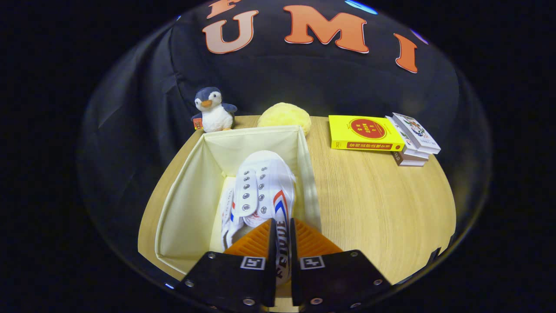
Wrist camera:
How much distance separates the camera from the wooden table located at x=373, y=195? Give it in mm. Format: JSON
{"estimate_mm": 305}
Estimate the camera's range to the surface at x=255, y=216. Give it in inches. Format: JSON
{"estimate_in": 6.1}
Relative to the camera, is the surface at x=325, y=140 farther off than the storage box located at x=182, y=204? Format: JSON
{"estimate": true}
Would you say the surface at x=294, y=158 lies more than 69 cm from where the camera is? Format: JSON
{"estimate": false}
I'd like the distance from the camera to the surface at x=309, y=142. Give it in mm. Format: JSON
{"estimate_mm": 462}
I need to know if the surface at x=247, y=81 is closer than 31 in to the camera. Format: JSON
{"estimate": true}
